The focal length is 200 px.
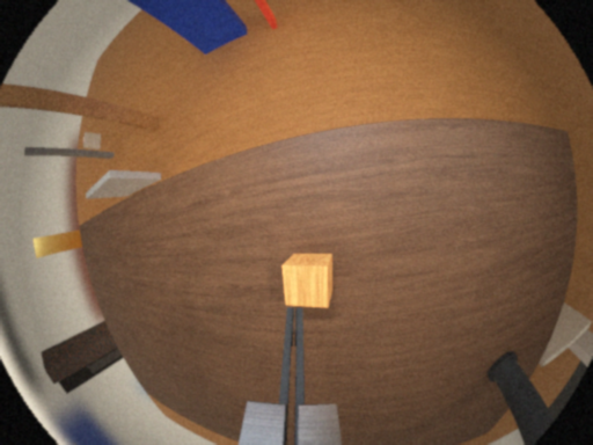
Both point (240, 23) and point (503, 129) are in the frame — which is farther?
point (240, 23)

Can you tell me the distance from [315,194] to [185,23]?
1.566 m

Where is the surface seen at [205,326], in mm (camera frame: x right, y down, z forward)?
(-208, 237, 389)

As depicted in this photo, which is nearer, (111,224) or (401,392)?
(401,392)

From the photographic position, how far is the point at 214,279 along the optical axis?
0.359 meters

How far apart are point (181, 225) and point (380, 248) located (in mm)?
370

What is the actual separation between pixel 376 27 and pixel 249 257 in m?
1.531

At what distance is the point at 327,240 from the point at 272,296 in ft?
0.447

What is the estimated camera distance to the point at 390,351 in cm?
28.5

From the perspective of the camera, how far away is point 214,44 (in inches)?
41.04

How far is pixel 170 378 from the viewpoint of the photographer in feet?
1.679

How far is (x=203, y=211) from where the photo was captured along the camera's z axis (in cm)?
34.7

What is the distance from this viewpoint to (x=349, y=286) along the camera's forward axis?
293 millimetres

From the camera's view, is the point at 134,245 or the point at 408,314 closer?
the point at 408,314

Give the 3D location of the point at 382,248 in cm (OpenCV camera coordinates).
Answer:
(12.5, 3.8, 27.3)

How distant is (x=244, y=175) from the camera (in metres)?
0.315

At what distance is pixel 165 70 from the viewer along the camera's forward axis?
4.137 ft
